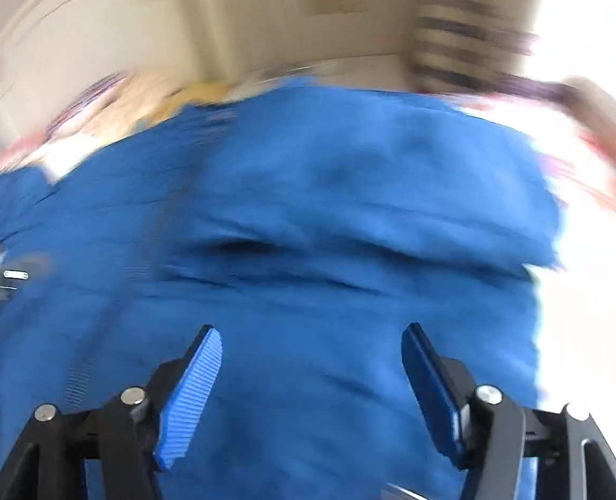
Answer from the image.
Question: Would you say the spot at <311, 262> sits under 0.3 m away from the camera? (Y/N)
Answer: Y

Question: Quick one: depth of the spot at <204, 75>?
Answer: 992 mm

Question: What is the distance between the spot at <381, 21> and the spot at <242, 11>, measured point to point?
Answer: 431 mm

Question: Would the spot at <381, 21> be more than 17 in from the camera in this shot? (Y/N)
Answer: Y

